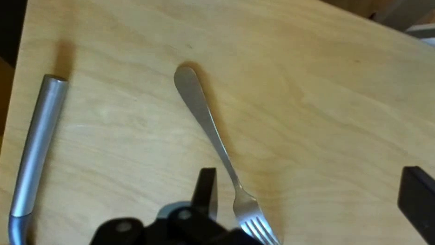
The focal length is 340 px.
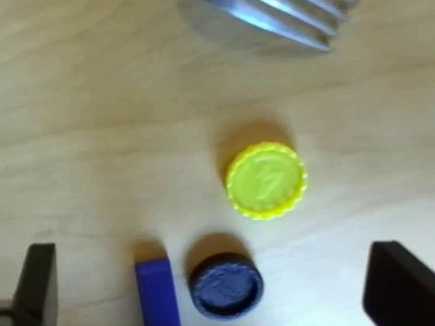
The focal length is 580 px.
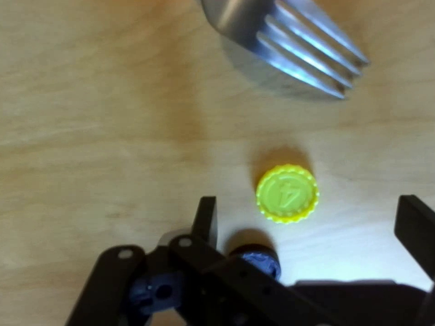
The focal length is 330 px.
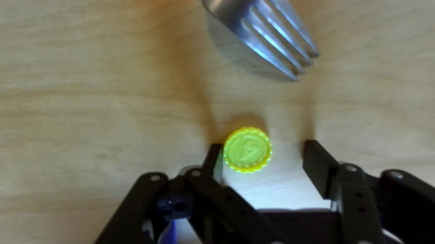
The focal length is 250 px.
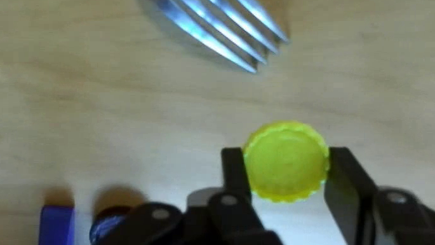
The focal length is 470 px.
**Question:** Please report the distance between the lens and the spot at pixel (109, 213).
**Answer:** 22.5 cm.

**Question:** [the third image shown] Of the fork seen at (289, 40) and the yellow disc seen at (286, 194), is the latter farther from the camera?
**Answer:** Yep.

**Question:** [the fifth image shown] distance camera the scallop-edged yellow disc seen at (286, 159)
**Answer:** 15.6 cm.

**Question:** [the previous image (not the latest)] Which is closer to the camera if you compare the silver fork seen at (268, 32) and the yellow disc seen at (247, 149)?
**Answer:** The silver fork.

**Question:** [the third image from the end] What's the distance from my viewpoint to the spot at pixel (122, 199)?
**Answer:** 17.8 cm.

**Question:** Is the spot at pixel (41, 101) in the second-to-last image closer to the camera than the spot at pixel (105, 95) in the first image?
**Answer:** Yep.

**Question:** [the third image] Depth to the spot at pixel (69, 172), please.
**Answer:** 17.3 cm.

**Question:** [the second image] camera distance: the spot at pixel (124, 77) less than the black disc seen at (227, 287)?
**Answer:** Yep.

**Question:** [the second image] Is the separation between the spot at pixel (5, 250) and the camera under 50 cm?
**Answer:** Yep.

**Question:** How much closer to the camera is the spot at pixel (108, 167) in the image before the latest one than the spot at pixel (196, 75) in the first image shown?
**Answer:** 17.7 cm.

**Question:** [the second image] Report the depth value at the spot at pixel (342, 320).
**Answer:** 27.5 cm.

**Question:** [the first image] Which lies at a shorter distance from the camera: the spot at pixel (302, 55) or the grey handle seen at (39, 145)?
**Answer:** The spot at pixel (302, 55).

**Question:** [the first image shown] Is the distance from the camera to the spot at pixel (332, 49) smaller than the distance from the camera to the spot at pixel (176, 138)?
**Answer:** Yep.

